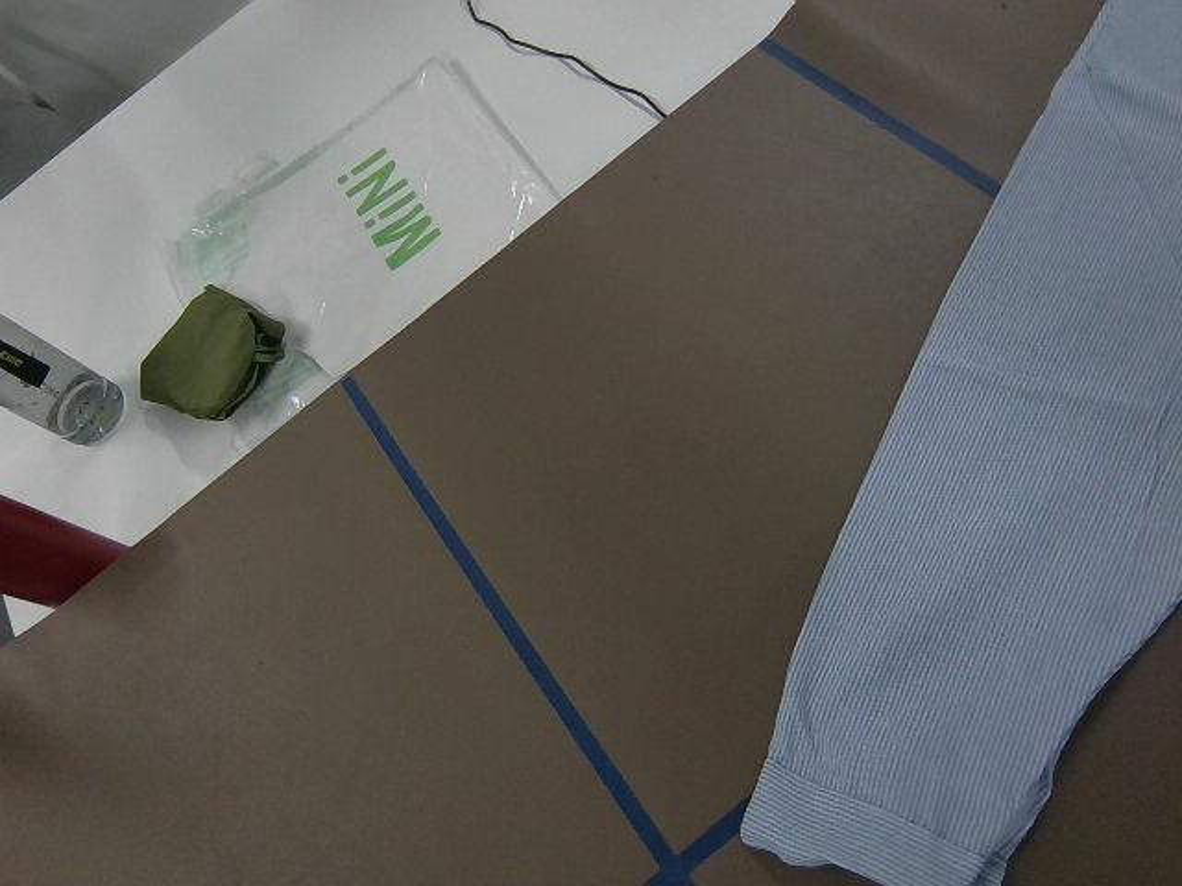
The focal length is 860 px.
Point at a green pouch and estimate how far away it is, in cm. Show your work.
Location: (213, 353)
Endpoints: (172, 409), (254, 308)
Apparent size = sqrt((254 - 172)^2 + (409 - 308)^2) = 130 px
Actual size ≈ 11.5 cm
Depth = focal length * actual size / apparent size = 860 * 11.5 / 130 = 76.1 cm
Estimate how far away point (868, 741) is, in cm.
42.1
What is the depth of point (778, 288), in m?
0.552
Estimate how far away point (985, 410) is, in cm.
47.7
